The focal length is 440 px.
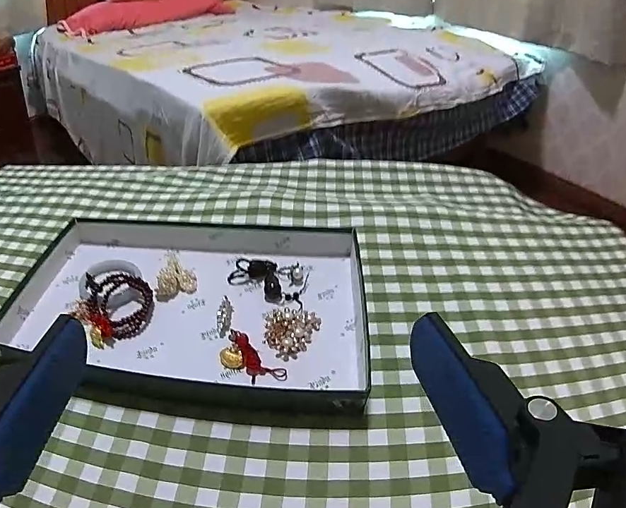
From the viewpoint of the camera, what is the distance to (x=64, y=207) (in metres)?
0.539

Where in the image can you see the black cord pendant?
(264, 275)

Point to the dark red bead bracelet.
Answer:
(126, 298)

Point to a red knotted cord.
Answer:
(251, 360)

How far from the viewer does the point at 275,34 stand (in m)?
1.417

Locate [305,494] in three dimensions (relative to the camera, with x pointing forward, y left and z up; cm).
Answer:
(26.4, 0.0, -16.4)

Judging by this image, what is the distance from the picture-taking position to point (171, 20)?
1.929 metres

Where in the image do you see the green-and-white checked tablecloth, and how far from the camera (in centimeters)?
(497,284), 44.7 centimeters

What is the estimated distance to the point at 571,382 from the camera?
1.105 ft

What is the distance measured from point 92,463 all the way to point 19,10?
8.211ft

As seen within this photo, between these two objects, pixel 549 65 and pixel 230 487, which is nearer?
pixel 230 487

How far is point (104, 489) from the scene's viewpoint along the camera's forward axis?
24.6cm

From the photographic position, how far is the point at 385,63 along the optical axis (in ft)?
3.629

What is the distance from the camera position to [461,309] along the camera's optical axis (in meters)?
0.415

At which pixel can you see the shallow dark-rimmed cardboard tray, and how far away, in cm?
(359, 312), 37.8 cm

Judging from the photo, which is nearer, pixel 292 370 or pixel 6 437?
pixel 6 437

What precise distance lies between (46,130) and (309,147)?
2.017m

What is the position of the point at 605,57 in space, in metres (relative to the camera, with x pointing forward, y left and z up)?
(1.195, -1.095, 0.650)

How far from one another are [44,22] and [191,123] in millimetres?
1964

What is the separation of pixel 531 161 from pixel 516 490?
190.6 centimetres

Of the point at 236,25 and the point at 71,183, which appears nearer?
the point at 71,183

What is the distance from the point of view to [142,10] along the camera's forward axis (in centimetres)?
185.9
